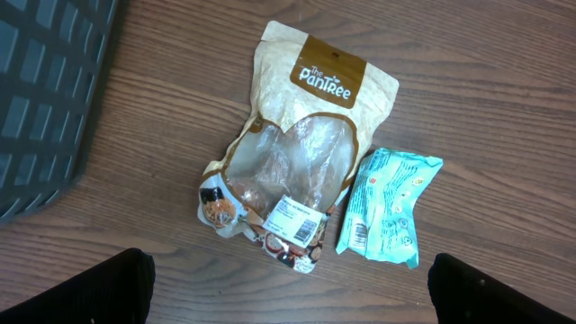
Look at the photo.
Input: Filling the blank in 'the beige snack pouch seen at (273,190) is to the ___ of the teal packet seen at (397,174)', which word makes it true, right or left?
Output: Left
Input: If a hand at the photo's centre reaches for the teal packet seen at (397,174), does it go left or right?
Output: Right
